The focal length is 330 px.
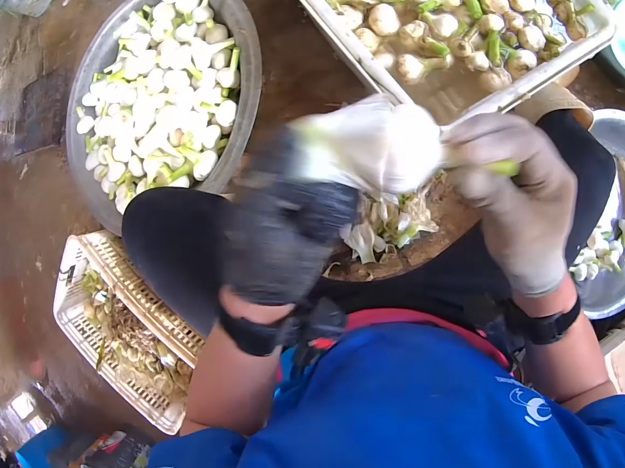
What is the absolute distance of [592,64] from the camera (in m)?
0.594

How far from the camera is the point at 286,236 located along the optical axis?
0.207m

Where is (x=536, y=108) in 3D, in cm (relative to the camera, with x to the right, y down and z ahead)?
(44.6, -26.1, 53.0)

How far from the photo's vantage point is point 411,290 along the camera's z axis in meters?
0.425

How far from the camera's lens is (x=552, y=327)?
22.2cm

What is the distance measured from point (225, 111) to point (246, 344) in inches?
23.02

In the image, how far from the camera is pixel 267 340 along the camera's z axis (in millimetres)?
257

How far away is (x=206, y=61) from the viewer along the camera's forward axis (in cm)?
66.4

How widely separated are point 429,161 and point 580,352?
245 mm

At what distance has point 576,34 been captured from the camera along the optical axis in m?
0.398

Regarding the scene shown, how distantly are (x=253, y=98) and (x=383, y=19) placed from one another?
309mm

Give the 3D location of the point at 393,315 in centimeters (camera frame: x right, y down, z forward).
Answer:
(9.1, 9.5, 36.9)

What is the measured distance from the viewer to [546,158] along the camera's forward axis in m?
0.160

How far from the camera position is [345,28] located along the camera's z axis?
0.431 metres

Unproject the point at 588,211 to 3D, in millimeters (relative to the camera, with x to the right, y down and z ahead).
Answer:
(372, -28, 338)
